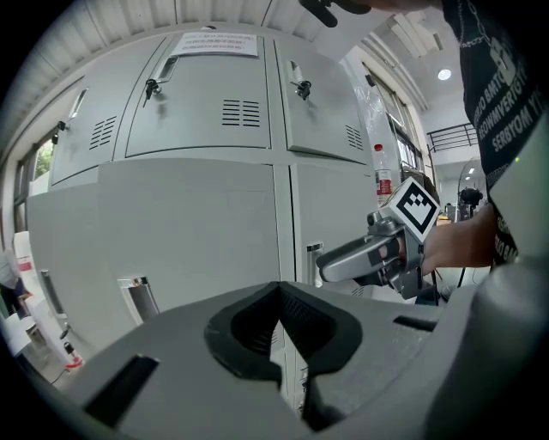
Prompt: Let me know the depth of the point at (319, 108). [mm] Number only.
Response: 237

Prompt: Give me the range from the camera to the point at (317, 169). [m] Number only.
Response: 0.242

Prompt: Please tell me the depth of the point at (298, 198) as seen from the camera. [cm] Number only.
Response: 22.8

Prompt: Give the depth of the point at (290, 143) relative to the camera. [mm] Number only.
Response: 219

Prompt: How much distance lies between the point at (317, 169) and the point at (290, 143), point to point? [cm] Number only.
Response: 7.4

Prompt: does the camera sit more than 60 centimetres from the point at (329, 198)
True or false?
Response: False.

